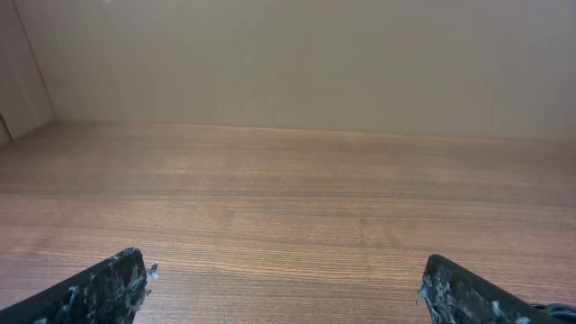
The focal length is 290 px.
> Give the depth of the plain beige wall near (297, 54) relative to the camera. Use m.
The camera is 0.552 m from the plain beige wall near (297, 54).
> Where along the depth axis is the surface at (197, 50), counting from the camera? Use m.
Its depth is about 0.562 m.
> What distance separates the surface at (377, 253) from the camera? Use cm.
Around 32.7 cm.
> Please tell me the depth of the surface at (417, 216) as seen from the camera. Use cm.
Roughly 38.5 cm.
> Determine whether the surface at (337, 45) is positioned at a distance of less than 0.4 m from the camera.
Nope.
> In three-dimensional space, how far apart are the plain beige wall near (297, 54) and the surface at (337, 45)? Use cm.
roughly 7.5 cm
